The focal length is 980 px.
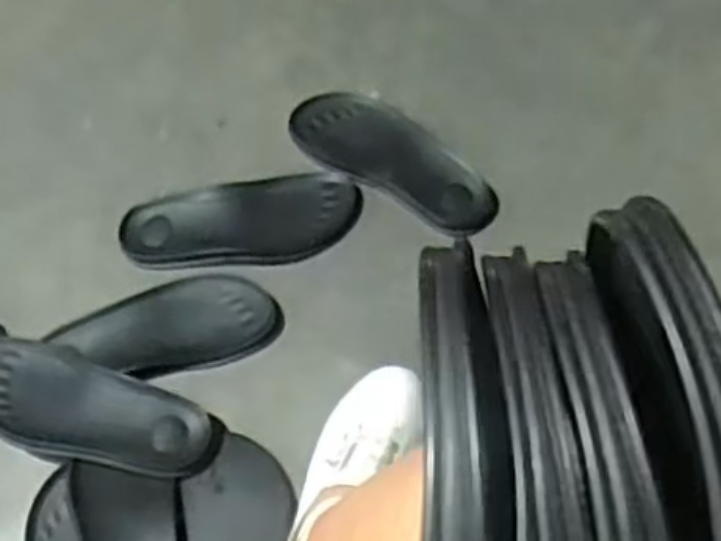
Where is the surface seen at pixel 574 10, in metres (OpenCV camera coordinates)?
(0.235, -0.285, 1.071)

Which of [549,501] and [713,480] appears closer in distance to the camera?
[713,480]

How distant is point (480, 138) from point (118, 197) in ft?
1.248

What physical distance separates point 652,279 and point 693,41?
3.034 feet

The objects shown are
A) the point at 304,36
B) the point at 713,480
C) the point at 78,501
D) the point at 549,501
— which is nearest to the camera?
the point at 713,480

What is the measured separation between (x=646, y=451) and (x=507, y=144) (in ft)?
2.758

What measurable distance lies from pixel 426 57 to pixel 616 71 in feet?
0.675

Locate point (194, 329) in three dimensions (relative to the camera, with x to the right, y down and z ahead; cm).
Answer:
(-15.9, 5.6, 95.4)

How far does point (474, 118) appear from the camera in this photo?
104.4 cm

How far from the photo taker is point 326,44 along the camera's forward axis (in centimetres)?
108.1

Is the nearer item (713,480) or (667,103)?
(713,480)

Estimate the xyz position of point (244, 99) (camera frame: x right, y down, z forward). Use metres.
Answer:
(-0.124, -0.184, 1.064)

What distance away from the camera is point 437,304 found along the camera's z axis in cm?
23.5

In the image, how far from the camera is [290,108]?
1051mm

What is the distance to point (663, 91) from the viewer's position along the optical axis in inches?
40.27

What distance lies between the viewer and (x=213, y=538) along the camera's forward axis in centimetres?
82.7

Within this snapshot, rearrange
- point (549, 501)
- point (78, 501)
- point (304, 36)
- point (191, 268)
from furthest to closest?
point (304, 36) → point (191, 268) → point (78, 501) → point (549, 501)

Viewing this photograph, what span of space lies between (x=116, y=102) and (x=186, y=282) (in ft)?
0.838

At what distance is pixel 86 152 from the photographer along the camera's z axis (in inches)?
41.34

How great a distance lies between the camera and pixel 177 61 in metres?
1.107

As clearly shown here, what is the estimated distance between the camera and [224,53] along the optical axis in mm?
1098

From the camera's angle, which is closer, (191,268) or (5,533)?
(5,533)

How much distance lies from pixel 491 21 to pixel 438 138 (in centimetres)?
15.9
